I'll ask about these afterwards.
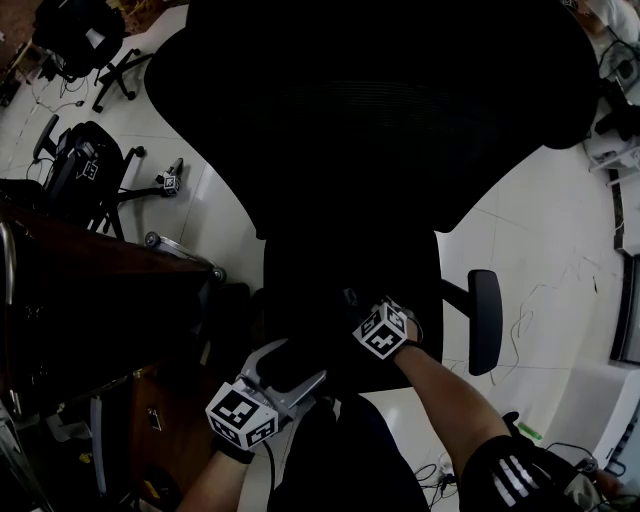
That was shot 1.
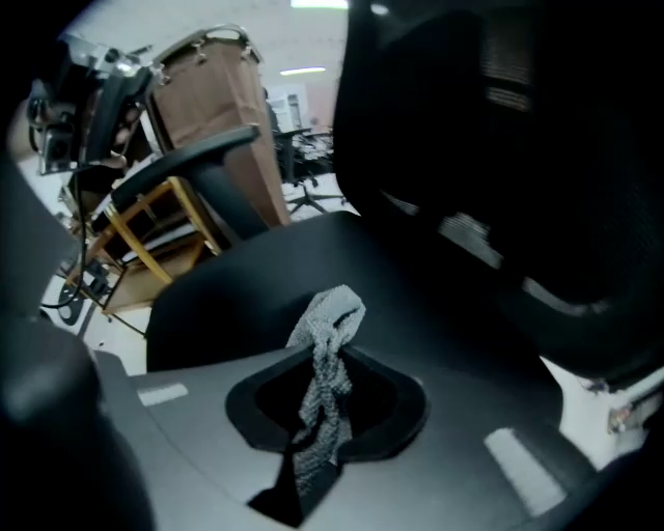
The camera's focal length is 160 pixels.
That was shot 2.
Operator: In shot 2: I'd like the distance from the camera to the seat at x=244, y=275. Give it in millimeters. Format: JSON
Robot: {"answer_mm": 210}
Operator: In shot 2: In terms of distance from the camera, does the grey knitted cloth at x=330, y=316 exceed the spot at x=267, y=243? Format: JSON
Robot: {"answer": false}
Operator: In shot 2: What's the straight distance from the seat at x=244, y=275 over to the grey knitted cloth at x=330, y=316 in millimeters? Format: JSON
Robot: {"answer_mm": 164}
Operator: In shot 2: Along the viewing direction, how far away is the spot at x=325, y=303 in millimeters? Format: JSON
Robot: {"answer_mm": 112}
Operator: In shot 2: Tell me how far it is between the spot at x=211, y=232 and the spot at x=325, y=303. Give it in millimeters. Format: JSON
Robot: {"answer_mm": 590}
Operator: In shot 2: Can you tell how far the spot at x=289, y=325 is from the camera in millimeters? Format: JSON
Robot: {"answer_mm": 163}
